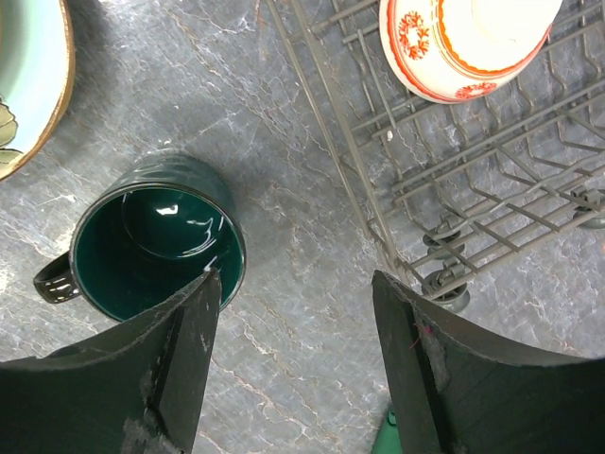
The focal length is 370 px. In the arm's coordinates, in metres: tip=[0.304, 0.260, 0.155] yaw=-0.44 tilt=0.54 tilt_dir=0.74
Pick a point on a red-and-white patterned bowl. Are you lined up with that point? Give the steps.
Red-and-white patterned bowl: pixel (452, 51)
Where the gripper would land: (255, 188)
Error right in the image ~ 0.113 m
Error up in the image ~ 0.091 m
Image right, in the arm's axes = (cos(yaw), sin(yaw)) = (cos(-0.44), sin(-0.44)) = (0.905, -0.426)
Image up, in the arm's axes = (-sin(yaw), cos(yaw)) = (0.426, 0.905)
Move = error right * image right + error up * image up = 0.113 * (0.905, -0.426) + 0.091 * (0.426, 0.905) = (0.141, 0.034) m
New position = tip + move = (0.304, 0.260) + (0.141, 0.034) = (0.445, 0.294) m
Distance to move = sqrt(0.141**2 + 0.034**2) = 0.145 m
Lined up (within 0.02 m)? 0.145 >= 0.02, so no
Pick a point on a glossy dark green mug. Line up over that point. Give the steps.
Glossy dark green mug: pixel (163, 226)
Where the gripper would land: (255, 188)
Error right in the image ~ -0.069 m
Error up in the image ~ -0.023 m
Image right, in the arm's axes = (cos(yaw), sin(yaw)) = (cos(-0.44), sin(-0.44)) = (0.905, -0.426)
Image up, in the arm's axes = (-sin(yaw), cos(yaw)) = (0.426, 0.905)
Move = error right * image right + error up * image up = -0.069 * (0.905, -0.426) + (-0.023) * (0.426, 0.905) = (-0.072, 0.009) m
New position = tip + move = (0.304, 0.260) + (-0.072, 0.009) = (0.232, 0.269) m
Distance to move = sqrt((-0.072)**2 + 0.009**2) = 0.073 m
Lined up to begin with (within 0.02 m)? 0.073 >= 0.02, so no
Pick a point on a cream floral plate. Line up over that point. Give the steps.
Cream floral plate: pixel (36, 52)
Where the gripper would land: (255, 188)
Error right in the image ~ -0.115 m
Error up in the image ~ 0.090 m
Image right, in the arm's axes = (cos(yaw), sin(yaw)) = (cos(-0.44), sin(-0.44)) = (0.905, -0.426)
Image up, in the arm's axes = (-sin(yaw), cos(yaw)) = (0.426, 0.905)
Move = error right * image right + error up * image up = -0.115 * (0.905, -0.426) + 0.090 * (0.426, 0.905) = (-0.066, 0.130) m
New position = tip + move = (0.304, 0.260) + (-0.066, 0.130) = (0.238, 0.390) m
Distance to move = sqrt((-0.066)**2 + 0.130**2) = 0.146 m
Lined up to begin with (within 0.02 m)? 0.146 >= 0.02, so no
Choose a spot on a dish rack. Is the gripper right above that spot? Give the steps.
Dish rack: pixel (490, 175)
Where the gripper would land: (255, 188)
Error right in the image ~ 0.201 m
Error up in the image ~ 0.000 m
Image right, in the arm's axes = (cos(yaw), sin(yaw)) = (cos(-0.44), sin(-0.44)) = (0.905, -0.426)
Image up, in the arm's axes = (-sin(yaw), cos(yaw)) = (0.426, 0.905)
Move = error right * image right + error up * image up = 0.201 * (0.905, -0.426) + 0.000 * (0.426, 0.905) = (0.182, -0.086) m
New position = tip + move = (0.304, 0.260) + (0.182, -0.086) = (0.486, 0.174) m
Distance to move = sqrt(0.182**2 + (-0.086)**2) = 0.201 m
Lined up (within 0.02 m)? 0.201 >= 0.02, so no
